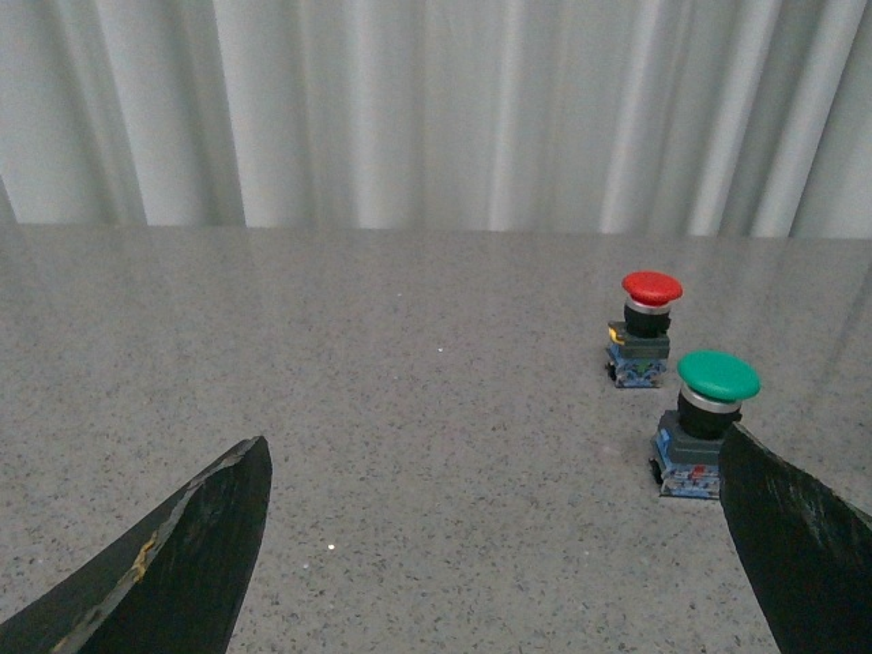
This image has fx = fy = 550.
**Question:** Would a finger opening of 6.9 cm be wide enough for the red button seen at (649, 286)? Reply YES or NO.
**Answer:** YES

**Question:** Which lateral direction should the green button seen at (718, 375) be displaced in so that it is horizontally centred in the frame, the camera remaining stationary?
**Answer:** left

